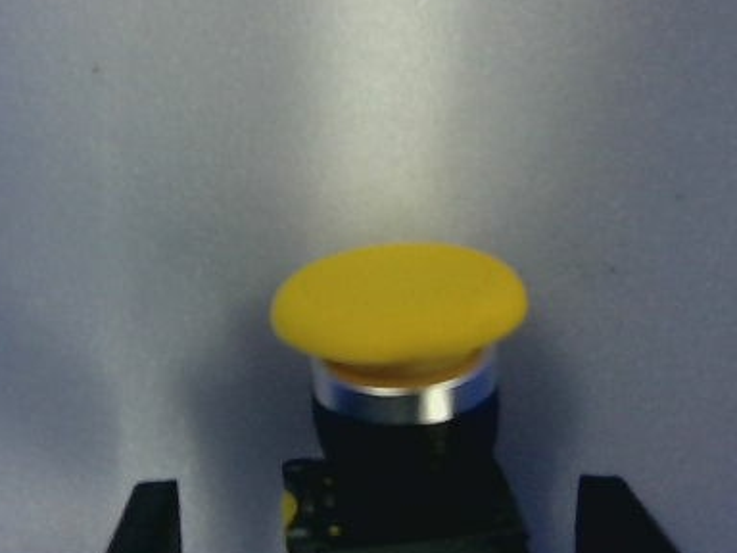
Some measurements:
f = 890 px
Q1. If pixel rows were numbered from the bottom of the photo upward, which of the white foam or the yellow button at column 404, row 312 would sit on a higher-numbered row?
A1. the white foam

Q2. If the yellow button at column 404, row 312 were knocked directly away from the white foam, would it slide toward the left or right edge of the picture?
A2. right

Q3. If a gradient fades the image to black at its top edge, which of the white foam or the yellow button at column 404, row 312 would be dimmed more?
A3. the white foam

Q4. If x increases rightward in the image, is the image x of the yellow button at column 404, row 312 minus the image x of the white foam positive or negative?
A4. positive

